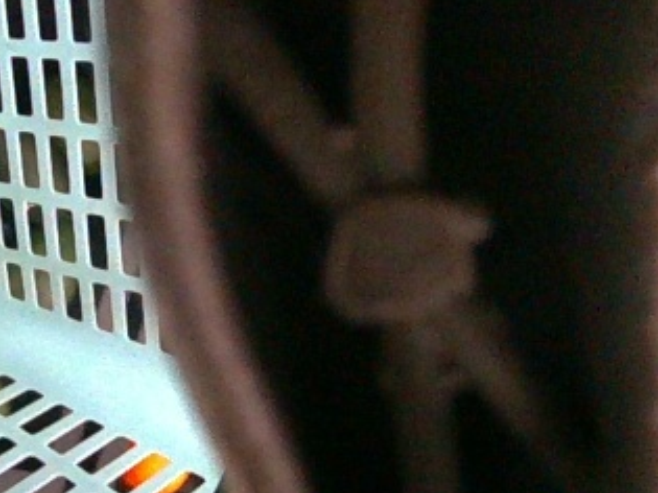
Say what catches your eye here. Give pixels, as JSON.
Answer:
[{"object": "brownish-pink basket handle", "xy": [393, 257]}]

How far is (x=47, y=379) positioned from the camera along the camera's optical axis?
0.298 meters

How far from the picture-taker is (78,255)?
0.957 ft

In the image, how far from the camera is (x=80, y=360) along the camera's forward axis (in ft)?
0.982

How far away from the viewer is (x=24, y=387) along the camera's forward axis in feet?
0.970

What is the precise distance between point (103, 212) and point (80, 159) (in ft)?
0.063

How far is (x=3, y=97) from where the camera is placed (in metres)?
0.254

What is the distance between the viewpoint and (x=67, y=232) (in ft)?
0.952

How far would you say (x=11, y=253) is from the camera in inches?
11.05

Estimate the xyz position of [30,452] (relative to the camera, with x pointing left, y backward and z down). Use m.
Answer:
(0.098, -0.262, 0.067)

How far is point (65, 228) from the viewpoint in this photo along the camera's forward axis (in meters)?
0.290

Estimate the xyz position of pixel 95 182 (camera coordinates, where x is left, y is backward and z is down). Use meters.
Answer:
(0.082, -0.285, -0.022)
